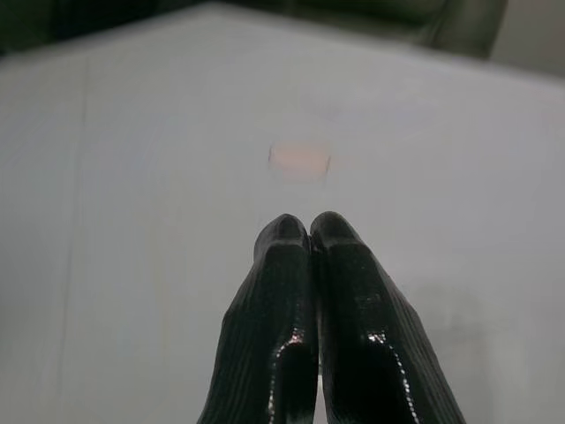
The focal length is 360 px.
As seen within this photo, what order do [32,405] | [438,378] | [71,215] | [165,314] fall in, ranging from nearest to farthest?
[438,378], [32,405], [165,314], [71,215]

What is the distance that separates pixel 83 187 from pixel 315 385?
0.219 metres

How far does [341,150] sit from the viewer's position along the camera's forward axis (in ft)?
0.967

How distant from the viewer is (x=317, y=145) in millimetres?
298

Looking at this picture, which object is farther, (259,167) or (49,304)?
(259,167)

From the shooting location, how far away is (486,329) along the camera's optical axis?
171 mm

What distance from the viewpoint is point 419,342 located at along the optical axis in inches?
2.40

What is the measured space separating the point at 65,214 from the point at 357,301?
8.02 inches

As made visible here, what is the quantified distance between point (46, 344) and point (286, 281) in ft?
0.449

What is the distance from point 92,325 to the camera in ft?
0.515

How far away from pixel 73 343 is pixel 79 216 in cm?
8.4

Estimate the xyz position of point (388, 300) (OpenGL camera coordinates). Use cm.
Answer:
(1.9, -1.6, -6.3)

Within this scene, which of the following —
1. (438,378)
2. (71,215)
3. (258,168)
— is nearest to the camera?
(438,378)

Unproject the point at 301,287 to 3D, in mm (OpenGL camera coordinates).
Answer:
(4, -14, -65)

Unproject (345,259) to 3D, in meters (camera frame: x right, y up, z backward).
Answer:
(0.013, -0.010, -0.071)

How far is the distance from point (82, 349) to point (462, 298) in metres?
0.179

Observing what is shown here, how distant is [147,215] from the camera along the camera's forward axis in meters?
0.214

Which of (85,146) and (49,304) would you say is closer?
(49,304)

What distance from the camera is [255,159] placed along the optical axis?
0.274 m

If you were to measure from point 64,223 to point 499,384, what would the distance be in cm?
23.1

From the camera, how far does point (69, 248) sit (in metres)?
0.190

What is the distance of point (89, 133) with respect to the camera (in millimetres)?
283
